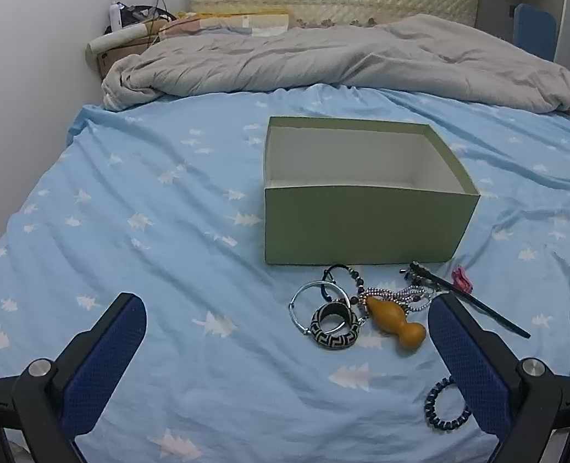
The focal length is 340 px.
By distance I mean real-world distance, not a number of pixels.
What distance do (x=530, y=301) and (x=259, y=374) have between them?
338mm

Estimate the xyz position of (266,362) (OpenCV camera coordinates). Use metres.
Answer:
(-0.017, 0.126, 0.307)

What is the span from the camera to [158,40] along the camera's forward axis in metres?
1.41

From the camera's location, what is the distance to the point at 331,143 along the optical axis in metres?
0.48

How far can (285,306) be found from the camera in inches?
14.24

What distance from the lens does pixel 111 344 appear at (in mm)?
87

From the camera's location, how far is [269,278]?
388mm

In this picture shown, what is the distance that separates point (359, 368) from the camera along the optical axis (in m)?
0.30

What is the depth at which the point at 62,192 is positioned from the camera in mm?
508

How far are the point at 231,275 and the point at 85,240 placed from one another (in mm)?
223

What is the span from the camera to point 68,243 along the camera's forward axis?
415 mm

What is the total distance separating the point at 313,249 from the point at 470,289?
199 mm

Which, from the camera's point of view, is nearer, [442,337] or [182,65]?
[442,337]

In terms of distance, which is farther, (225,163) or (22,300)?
(225,163)

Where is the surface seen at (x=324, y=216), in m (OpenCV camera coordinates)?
(0.041, -0.015, 0.355)

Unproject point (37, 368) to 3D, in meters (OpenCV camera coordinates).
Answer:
(-0.063, 0.037, 0.065)

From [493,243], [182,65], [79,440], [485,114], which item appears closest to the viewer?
[79,440]

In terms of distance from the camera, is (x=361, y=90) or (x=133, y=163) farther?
(x=361, y=90)

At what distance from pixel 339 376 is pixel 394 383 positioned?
52 millimetres

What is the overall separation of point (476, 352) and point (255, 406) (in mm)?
243

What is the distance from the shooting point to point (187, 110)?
0.74 metres

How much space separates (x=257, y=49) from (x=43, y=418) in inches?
48.60

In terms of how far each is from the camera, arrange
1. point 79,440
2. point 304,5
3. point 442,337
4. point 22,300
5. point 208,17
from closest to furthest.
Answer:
point 442,337 → point 79,440 → point 22,300 → point 208,17 → point 304,5
